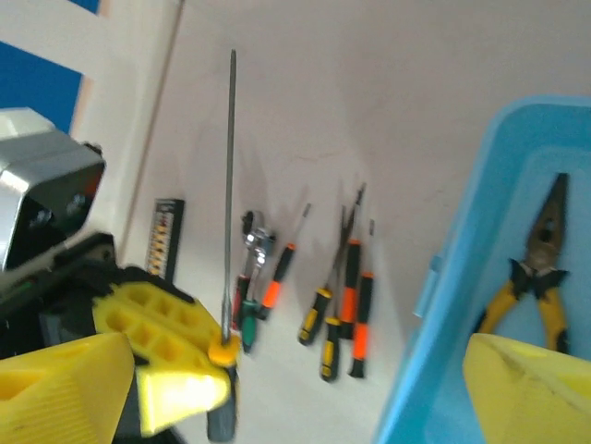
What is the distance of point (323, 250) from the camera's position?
1.272 ft

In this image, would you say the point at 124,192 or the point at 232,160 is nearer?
the point at 232,160

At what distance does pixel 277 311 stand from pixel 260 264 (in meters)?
0.06

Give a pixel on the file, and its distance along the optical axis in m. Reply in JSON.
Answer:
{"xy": [231, 166], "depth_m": 0.515}

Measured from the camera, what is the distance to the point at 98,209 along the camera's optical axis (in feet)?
2.37

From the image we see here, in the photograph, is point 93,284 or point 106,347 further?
point 93,284

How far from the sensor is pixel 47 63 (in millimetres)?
613

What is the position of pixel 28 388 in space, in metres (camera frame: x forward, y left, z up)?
(0.067, 0.049, -0.031)

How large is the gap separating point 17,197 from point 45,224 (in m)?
0.02

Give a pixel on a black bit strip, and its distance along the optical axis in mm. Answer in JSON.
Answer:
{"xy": [166, 239], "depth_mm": 584}

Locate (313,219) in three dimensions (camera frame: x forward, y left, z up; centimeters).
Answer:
(40.3, -2.2, 0.3)

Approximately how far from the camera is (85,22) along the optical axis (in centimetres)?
63.7

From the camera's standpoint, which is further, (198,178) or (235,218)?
(198,178)

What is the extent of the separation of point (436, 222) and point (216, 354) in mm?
226

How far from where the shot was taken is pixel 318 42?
0.44 m

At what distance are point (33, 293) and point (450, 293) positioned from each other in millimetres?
237

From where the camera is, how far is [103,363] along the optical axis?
3.22 inches

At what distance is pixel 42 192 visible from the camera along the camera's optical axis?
0.412ft

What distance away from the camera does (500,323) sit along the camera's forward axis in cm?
26.3
